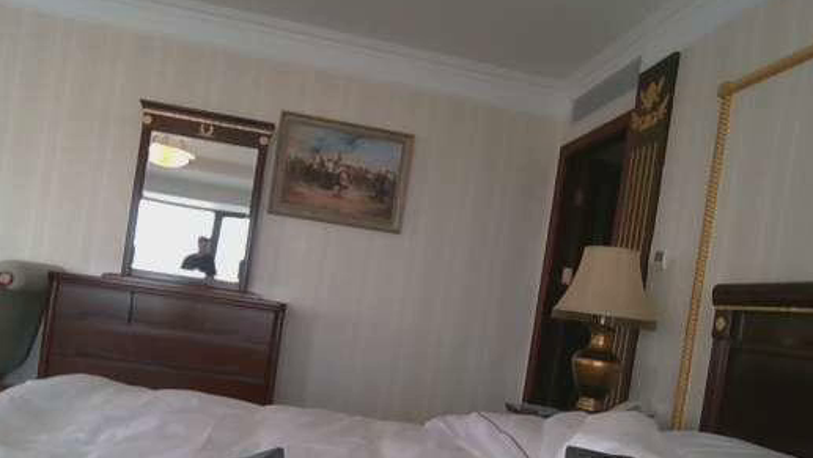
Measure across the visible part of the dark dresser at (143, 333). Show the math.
Actual size ≈ 111.5 cm
Edges: (46, 321), (277, 350)
Size in the image = sqrt((277 - 46)^2 + (350 - 321)^2) = 233 px
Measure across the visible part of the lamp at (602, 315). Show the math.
Actual size ≈ 57.7 cm
Edges: (572, 375), (636, 252)
Size in the image = sqrt((636 - 572)^2 + (375 - 252)^2) = 139 px
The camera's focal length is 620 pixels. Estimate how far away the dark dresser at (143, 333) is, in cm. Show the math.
Depth = focal length * actual size / size in the image = 620 * 111.5 / 233 = 296.7 cm
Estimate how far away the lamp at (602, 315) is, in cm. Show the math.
Depth = focal length * actual size / size in the image = 620 * 57.7 / 139 = 257.4 cm
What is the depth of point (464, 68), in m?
3.747
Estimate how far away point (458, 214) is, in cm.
378.9
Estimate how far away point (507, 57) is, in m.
3.592
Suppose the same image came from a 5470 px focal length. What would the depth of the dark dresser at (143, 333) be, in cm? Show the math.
Depth = focal length * actual size / size in the image = 5470 * 111.5 / 233 = 2617.6 cm
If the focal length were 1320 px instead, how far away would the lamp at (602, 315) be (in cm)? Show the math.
Depth = focal length * actual size / size in the image = 1320 * 57.7 / 139 = 547.9 cm
